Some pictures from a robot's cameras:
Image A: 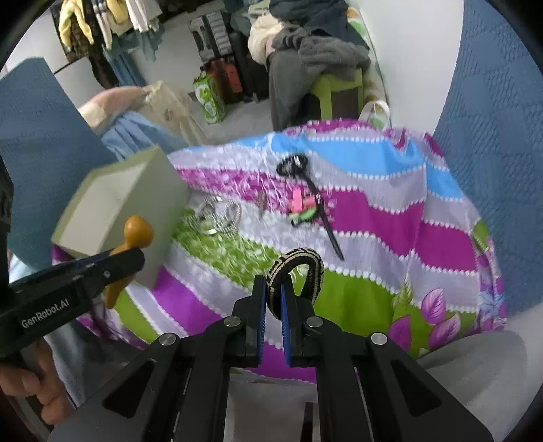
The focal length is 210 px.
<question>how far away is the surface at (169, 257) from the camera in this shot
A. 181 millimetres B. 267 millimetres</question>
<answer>B</answer>
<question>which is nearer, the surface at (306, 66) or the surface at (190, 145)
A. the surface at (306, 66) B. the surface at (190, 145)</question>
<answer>A</answer>
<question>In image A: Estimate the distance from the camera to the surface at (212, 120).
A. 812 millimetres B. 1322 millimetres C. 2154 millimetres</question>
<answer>B</answer>
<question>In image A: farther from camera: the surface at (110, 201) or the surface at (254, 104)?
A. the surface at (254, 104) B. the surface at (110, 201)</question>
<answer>A</answer>
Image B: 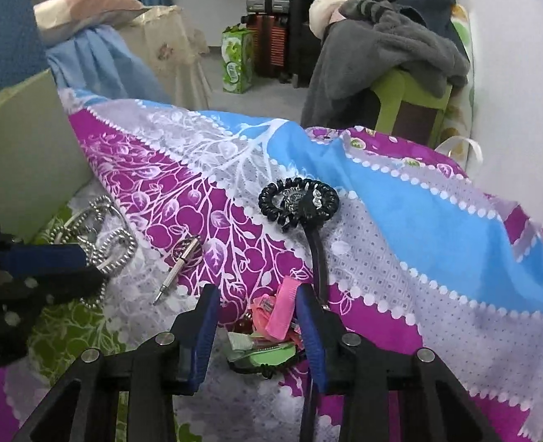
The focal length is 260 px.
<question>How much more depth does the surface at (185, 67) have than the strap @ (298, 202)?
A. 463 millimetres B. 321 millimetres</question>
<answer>A</answer>
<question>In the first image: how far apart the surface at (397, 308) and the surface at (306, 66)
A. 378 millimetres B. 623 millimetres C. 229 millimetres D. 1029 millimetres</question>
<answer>B</answer>
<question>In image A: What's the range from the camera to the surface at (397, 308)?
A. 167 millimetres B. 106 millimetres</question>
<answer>A</answer>
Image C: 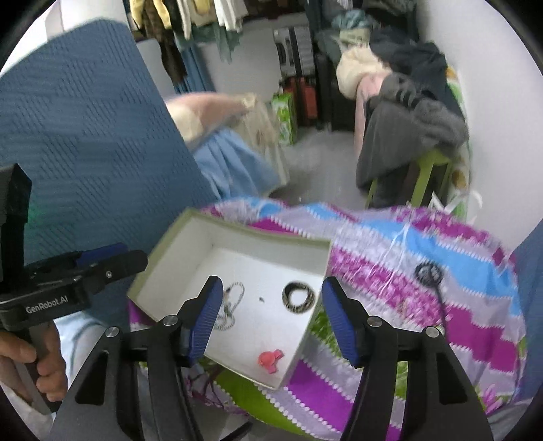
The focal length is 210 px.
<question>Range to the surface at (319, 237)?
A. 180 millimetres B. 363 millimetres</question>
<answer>B</answer>
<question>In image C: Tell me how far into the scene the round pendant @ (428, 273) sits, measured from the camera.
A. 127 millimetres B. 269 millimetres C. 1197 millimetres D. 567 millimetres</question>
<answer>B</answer>
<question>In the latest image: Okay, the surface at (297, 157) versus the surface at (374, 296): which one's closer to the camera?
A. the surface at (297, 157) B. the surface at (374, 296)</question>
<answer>B</answer>
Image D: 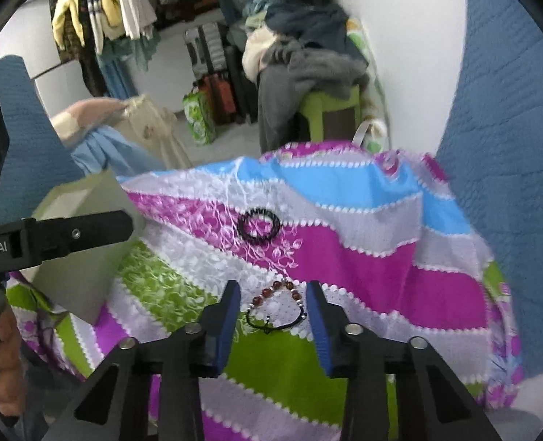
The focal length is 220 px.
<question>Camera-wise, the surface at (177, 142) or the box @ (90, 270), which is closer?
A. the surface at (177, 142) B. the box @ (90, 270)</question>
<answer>B</answer>
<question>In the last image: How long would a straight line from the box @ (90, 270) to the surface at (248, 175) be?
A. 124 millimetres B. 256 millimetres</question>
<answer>B</answer>
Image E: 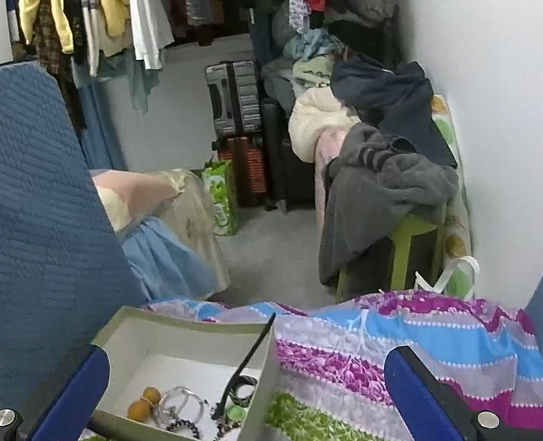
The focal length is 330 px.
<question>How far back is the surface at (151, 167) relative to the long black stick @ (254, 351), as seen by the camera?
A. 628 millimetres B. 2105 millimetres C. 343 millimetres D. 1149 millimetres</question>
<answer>B</answer>
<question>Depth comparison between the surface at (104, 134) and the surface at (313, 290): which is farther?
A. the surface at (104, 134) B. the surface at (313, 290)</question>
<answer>A</answer>
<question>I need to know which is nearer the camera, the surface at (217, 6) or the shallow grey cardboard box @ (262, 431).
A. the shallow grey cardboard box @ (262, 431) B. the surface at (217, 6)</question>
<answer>A</answer>
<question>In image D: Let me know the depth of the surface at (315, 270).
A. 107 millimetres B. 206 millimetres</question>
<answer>B</answer>
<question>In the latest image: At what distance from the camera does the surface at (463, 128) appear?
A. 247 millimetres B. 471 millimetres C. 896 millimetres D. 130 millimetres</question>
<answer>C</answer>
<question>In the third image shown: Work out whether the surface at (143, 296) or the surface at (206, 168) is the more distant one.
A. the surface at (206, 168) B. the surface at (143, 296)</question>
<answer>A</answer>
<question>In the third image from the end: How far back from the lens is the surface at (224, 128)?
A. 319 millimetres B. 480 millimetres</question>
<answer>B</answer>
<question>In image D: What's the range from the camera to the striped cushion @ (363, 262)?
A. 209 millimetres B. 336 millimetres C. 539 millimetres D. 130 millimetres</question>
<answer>A</answer>
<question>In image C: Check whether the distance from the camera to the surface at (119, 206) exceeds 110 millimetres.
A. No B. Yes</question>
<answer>B</answer>
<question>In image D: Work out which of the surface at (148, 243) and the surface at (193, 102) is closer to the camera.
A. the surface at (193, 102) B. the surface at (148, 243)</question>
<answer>B</answer>
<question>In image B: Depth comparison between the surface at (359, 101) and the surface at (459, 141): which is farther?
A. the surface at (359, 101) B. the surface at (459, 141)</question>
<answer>A</answer>
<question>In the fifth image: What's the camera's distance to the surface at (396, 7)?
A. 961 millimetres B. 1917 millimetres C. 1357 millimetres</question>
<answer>C</answer>
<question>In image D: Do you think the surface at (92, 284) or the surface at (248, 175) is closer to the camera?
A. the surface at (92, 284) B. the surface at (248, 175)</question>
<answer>A</answer>
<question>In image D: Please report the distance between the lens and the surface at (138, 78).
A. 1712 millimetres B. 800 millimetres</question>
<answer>A</answer>
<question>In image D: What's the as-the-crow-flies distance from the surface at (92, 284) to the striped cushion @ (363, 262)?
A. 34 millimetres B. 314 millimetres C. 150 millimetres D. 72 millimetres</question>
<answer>B</answer>
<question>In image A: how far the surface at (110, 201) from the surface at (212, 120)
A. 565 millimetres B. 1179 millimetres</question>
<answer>B</answer>
